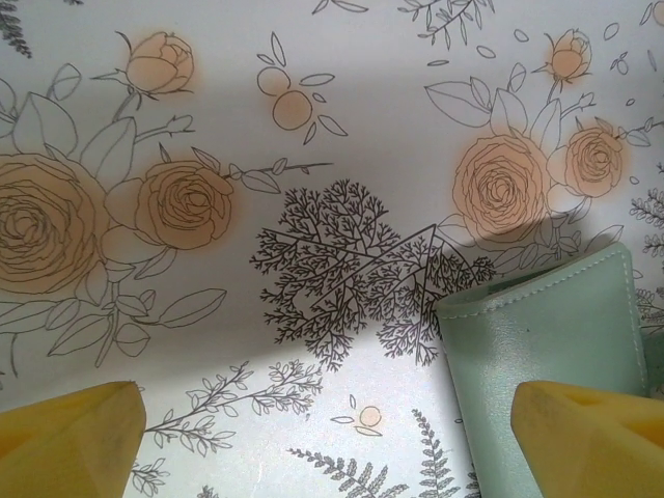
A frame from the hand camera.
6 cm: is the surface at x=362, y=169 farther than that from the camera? Yes
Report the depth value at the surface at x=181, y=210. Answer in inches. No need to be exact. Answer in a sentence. Along the camera's viewing axis, the surface at x=181, y=210 is 5 in out.
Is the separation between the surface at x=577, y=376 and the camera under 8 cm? No
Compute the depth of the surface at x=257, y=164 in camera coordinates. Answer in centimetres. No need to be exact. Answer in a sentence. The estimated depth of the surface at x=257, y=164 from the camera is 12 cm.
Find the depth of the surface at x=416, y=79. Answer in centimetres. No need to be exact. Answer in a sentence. Relative to the camera, the surface at x=416, y=79 sits at a depth of 13 cm.
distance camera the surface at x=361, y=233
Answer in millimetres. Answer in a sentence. Seen from the camera, the surface at x=361, y=233 lies at a depth of 131 mm.
